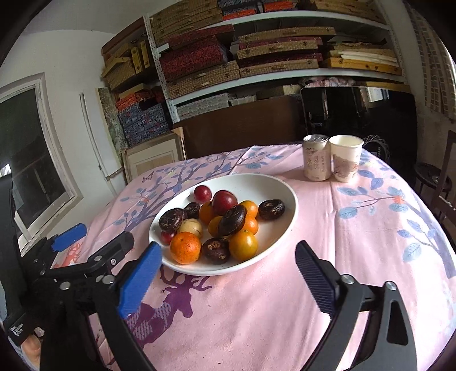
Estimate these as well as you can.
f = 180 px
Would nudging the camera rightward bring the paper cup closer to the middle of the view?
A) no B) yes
B)
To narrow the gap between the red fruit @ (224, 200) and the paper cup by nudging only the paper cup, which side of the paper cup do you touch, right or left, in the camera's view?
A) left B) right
B)
